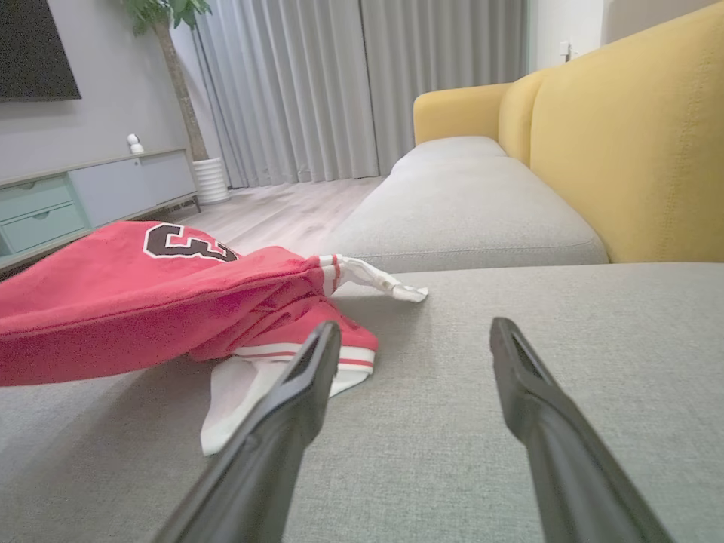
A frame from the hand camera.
Which of these is closer to the viewer: the point at x=379, y=481 or the point at x=354, y=102? point at x=379, y=481
distance from camera to the point at x=476, y=350 (cm)? Leave out the unit. 29
For this image, is the camera closer to the point at x=413, y=322 or not, when compared with the point at x=313, y=67? True or false? True
How far away from the viewer does the point at x=507, y=62 sit (cm)? Leave out the unit. 333
